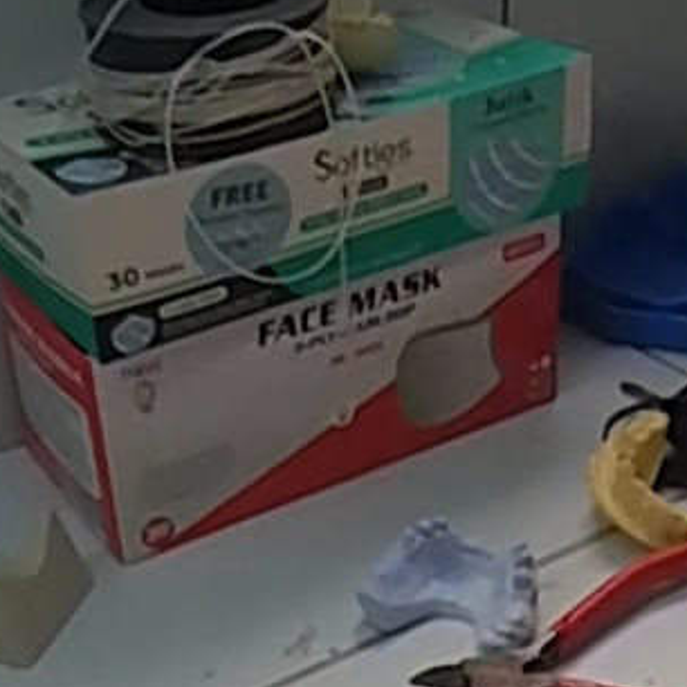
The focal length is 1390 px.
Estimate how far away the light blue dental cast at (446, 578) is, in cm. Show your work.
Endpoints: (356, 591), (538, 591)
Real span: about 6.1 cm
Span in the image = 538 - 356 = 182 px
Distance = focal length * real span / span in the image = 1390 * 6.1 / 182 = 46.6 cm
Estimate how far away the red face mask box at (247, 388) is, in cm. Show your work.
Endpoints: (22, 427), (557, 364)
Real span: about 21.6 cm
Span in the image = sqrt((557 - 22)^2 + (427 - 364)^2) = 539 px
Distance = focal length * real span / span in the image = 1390 * 21.6 / 539 = 55.7 cm
